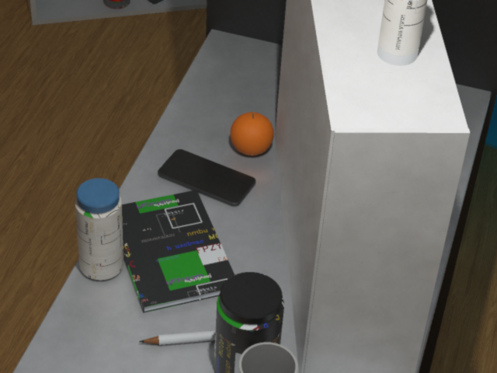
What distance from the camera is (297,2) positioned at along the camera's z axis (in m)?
1.68

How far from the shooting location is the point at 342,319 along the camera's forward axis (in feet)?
5.13

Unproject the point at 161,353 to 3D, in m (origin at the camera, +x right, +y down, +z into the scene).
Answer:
(-0.121, 0.233, 1.679)

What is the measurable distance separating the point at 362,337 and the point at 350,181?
0.29 meters

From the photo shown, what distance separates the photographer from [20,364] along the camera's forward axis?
5.424 feet

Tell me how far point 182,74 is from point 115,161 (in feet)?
1.40

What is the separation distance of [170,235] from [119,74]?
1.78 meters

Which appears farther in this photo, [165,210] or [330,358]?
[165,210]

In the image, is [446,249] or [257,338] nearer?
[257,338]

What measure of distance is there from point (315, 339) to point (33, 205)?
1676 mm

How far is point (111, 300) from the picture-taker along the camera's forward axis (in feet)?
5.73

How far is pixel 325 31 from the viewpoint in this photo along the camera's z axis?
1.48m

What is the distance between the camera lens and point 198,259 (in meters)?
1.80

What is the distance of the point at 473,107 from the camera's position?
2113 mm

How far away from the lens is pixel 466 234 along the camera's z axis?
3.13 metres

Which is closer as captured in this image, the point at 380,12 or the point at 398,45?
the point at 398,45

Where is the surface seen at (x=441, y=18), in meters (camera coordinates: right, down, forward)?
(0.334, -0.291, 2.080)
